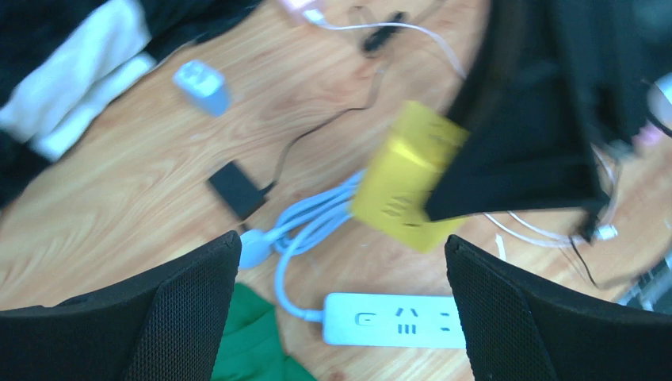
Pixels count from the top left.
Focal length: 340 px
Find the distance between the plug at (252, 248) and the cube at (407, 186).
(A) 0.043 meters
(B) 0.088 meters
(C) 0.180 meters
=> (C) 0.180 meters
What depth would a depth sensor at the camera report for the cube at (407, 186)?
(A) 0.179 meters
(B) 0.114 meters
=> (A) 0.179 meters
What distance separates the white power strip at (397, 322) from the camera?
(A) 0.301 meters
(B) 0.629 meters
=> (A) 0.301 meters
distance camera the spot at pixel (491, 106)
(A) 0.134 meters
(B) 0.247 meters
=> (A) 0.134 meters
